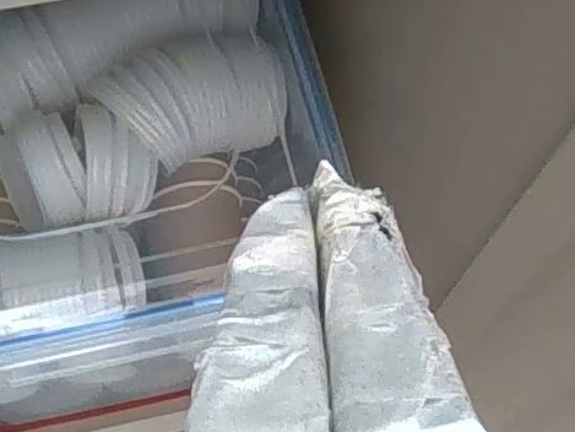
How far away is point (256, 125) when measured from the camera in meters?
0.547

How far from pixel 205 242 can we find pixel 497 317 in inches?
7.40

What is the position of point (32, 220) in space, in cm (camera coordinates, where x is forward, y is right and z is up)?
(48.5, -16.0, -0.3)

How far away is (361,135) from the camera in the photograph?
0.514 meters

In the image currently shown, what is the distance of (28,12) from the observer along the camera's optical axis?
21.41 inches

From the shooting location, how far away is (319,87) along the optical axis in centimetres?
50.9

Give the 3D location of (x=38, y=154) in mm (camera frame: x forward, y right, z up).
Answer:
(492, -158, 39)

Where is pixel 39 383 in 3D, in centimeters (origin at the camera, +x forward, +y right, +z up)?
(54.1, -17.5, -11.8)

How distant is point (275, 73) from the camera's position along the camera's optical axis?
0.542m

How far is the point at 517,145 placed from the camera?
1.078 ft

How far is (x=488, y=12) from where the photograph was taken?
0.331 m

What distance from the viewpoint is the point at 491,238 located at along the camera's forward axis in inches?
14.68

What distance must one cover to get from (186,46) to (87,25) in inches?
2.79

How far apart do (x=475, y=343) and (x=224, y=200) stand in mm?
194

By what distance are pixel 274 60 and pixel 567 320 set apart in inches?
11.56

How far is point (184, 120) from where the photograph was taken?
0.523 m

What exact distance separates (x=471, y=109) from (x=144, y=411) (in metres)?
0.371
